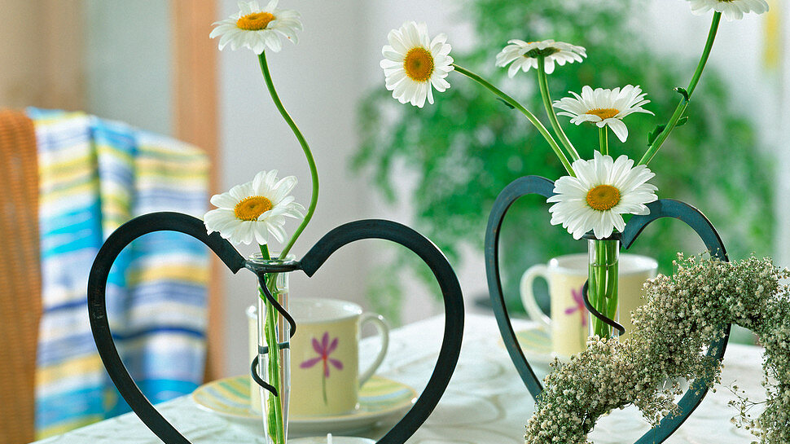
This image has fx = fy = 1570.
The estimated depth of the small baby's breath wreath seen at <644, 385> from the camera is 0.935 metres.
Of the striped towel and the teal metal heart stand seen at <625, 243>, the more remote from the camera is the striped towel.
Side to side, the width of the teal metal heart stand seen at <625, 243> is about 0.192 metres.
